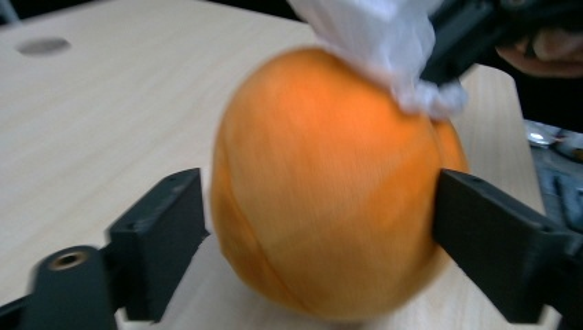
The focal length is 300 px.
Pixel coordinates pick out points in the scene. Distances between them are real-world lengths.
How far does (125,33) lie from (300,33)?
23.0 cm

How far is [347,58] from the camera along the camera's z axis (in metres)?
0.088

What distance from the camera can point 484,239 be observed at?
2.89 inches

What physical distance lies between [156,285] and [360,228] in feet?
0.195

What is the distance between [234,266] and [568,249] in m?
0.085

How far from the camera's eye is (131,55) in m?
0.340

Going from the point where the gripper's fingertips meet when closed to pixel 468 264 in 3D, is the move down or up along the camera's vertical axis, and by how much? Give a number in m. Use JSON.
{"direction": "down", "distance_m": 0.019}

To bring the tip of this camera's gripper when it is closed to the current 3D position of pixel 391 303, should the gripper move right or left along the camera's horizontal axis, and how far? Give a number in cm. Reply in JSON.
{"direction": "right", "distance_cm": 2.2}

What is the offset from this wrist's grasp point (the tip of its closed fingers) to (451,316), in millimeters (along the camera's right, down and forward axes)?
(74, 72, 42)

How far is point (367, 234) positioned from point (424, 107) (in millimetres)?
51

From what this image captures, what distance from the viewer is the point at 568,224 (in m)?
1.080

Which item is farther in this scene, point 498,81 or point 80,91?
point 498,81

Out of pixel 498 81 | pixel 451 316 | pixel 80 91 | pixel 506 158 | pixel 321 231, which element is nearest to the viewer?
pixel 321 231

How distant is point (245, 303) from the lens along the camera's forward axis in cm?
15.4

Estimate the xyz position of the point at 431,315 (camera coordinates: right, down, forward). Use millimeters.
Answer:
(73, 79, 155)

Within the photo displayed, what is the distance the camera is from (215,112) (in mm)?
272

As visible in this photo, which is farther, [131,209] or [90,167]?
[90,167]

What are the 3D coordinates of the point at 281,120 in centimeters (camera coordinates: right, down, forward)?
(-0.3, -1.2, 8.2)

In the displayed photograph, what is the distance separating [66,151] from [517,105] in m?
0.432

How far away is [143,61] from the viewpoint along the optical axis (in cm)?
33.3

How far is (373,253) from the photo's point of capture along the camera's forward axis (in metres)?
0.097

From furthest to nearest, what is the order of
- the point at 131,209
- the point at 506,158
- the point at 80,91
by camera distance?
the point at 80,91, the point at 506,158, the point at 131,209

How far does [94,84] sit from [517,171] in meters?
0.393

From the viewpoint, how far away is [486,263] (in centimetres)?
7.3

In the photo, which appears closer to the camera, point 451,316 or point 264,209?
point 264,209

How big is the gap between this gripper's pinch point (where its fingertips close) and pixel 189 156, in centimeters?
14.5

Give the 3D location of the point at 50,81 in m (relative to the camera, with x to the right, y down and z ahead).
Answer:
(-0.236, -0.082, 0.290)
